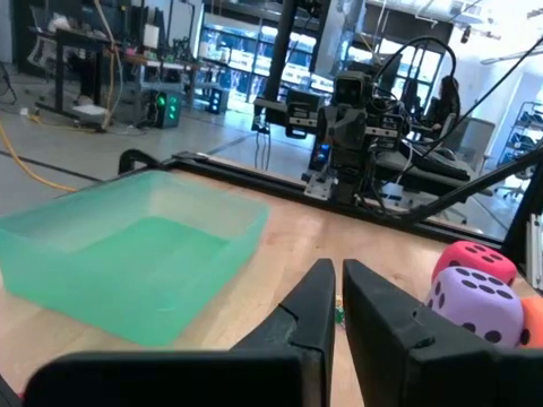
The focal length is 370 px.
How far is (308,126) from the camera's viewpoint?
59.3 centimetres

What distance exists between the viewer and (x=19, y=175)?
2.604 metres

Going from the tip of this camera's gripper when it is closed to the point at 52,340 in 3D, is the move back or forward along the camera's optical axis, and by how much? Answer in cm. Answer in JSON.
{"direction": "forward", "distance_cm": 20.0}

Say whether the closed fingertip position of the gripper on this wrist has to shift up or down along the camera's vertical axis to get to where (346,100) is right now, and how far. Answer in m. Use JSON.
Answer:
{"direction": "up", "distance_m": 0.183}

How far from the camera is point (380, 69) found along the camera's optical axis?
0.619m

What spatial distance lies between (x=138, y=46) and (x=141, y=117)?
2.698 ft

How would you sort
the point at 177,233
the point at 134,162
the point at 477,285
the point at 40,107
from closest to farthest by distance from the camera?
the point at 477,285, the point at 177,233, the point at 134,162, the point at 40,107

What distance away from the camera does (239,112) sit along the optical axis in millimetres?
5157

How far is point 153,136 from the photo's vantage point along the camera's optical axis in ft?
14.128

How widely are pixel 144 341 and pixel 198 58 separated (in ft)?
16.895

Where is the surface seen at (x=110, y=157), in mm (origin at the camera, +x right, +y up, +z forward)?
(-1408, 402, 3348)

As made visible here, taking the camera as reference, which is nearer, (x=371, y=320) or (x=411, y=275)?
(x=371, y=320)

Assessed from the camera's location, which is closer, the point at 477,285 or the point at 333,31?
the point at 477,285

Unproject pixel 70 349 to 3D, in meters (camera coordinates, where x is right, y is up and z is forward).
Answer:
(-0.159, -0.116, 0.302)

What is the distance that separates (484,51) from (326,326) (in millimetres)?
5278

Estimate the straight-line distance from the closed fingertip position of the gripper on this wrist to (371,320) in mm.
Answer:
33

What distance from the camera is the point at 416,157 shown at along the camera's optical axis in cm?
111.7

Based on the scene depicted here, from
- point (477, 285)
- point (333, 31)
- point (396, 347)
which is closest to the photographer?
point (396, 347)

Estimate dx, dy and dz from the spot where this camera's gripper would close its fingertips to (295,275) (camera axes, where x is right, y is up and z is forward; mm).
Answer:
(13, -74, 372)

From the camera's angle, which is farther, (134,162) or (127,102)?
(127,102)

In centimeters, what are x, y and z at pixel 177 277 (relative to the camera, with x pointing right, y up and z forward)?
(-10.5, -8.4, 42.2)

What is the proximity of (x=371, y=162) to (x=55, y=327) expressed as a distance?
1.911ft

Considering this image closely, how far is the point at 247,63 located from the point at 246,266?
4843 millimetres

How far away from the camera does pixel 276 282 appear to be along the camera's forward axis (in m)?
0.456

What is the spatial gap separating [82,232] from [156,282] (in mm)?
110

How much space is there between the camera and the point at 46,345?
0.991ft

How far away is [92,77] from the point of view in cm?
420.5
